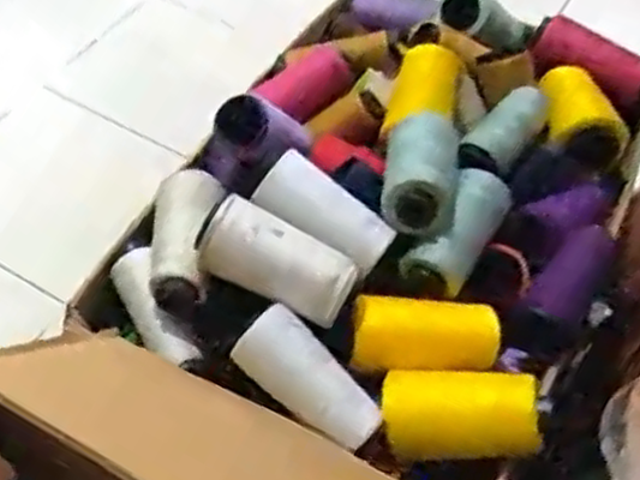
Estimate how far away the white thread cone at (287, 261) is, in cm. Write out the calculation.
Edges: (207, 224), (349, 294)
Actual size ≈ 11.1 cm
Size in pixels = √((349 - 207)² + (294 - 224)²) = 158 px
Focal length ≈ 870 px
Depth = focal length · actual size / size in pixels = 870 · 11.1 / 158 = 61.1 cm
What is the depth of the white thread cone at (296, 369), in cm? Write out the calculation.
Edges: (250, 324), (366, 440)
Actual size ≈ 11.2 cm
Size in pixels = √((366 - 250)² + (440 - 324)²) = 164 px
Depth = focal length · actual size / size in pixels = 870 · 11.2 / 164 = 59.4 cm
